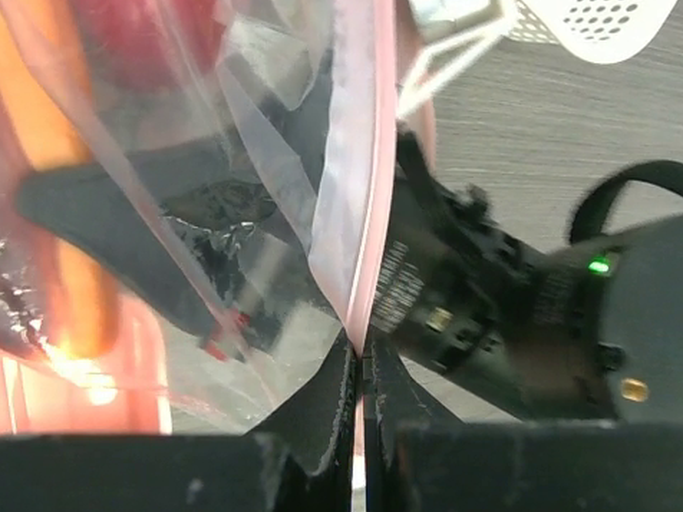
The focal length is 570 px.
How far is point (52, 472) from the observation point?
0.109ft

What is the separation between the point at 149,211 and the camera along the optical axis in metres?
0.183

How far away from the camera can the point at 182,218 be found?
18.1cm

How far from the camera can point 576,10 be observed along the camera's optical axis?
418 mm

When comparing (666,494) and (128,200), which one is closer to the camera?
(666,494)

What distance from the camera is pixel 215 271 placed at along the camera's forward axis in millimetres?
180

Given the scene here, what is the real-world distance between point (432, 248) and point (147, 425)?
24.8 centimetres

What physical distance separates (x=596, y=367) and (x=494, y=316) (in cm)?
6.3

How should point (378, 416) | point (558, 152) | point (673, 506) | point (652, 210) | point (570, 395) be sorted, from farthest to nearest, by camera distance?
point (652, 210), point (558, 152), point (570, 395), point (378, 416), point (673, 506)

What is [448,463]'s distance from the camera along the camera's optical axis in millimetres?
33

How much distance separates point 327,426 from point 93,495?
5.6 centimetres

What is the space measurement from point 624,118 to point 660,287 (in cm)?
45.5

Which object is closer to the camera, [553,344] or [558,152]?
[553,344]

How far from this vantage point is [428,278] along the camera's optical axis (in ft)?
0.570

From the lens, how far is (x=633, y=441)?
3.3 centimetres

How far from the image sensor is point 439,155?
0.413 m

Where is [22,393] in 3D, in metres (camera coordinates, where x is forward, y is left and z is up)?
(0.312, 0.173, -0.075)

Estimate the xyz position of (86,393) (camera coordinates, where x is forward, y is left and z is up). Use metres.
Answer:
(0.326, 0.144, -0.078)

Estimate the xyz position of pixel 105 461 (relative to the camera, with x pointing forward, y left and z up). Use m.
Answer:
(0.034, 0.014, -0.012)

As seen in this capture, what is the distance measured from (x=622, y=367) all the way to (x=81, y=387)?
0.303 m

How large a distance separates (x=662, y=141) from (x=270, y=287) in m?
0.499

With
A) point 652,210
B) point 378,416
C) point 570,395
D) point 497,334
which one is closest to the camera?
point 378,416
